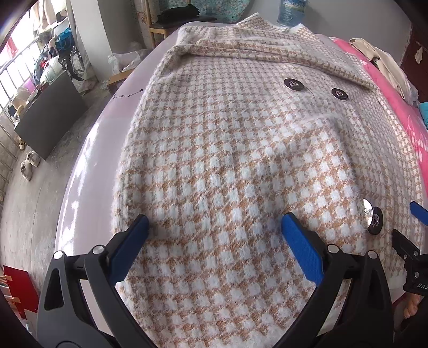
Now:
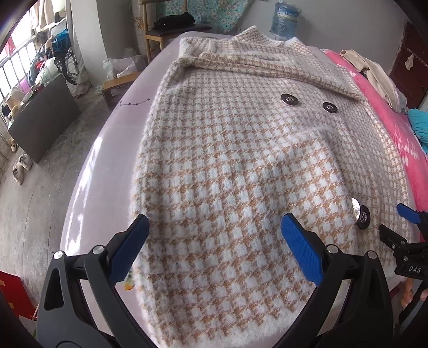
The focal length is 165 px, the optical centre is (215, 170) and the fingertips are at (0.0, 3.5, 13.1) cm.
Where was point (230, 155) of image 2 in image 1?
[221, 146]
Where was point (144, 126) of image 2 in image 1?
[132, 117]
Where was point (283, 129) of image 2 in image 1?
[285, 116]
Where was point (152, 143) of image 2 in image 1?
[137, 135]
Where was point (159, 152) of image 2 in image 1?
[144, 144]
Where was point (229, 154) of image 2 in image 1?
[220, 145]
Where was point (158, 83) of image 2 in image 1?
[152, 73]
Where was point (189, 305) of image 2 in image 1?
[169, 312]
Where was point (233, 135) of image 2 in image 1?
[227, 123]
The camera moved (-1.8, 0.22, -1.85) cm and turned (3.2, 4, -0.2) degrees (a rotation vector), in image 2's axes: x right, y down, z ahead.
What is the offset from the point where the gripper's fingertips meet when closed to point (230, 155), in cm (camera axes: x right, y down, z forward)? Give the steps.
In image 1: (221, 146)
Lens distortion: small
Without the rotation = (221, 146) rotated by (-3.2, -4, 0.2) degrees = (210, 155)
Parallax in x = 210 - 230 = -20 px
Pixels from centre = 210 - 215 = -5 px
Depth = (focal length * move right - pixels from centre * move ahead) / parallax = (165 * (-1.8) - (-5) * (-1.85)) / (-20) = (-297 - 9.25) / (-20) = -306.25 / (-20) = 15.3 cm
Right of the camera = (x - centre x) * depth / focal length = (230 - 215) * 15.3 / 165 = 1.4 cm
Down from the camera = (y - centre y) * depth / focal length = (155 - 170) * 15.3 / 165 = -1.4 cm
From the fingertips = (right, down, depth) - fingertips = (1.4, -1.4, 15.3) - (0.0, 3.5, 13.1) = (1.4, -4.9, 2.2) cm
Would closing now pinch that exact spot? no
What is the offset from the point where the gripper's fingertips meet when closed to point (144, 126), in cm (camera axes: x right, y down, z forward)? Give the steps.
In image 1: (132, 117)
Lens distortion: too large to triangulate
Estimated depth ≈ 18.2 cm
Right of the camera ≈ -8.6 cm
Down from the camera ≈ -5.4 cm
From the fingertips = (right, down, depth) - fingertips = (-8.6, -5.4, 18.2) - (0.0, 3.5, 13.1) = (-8.6, -8.9, 5.1) cm
Would closing now pinch that exact spot? no
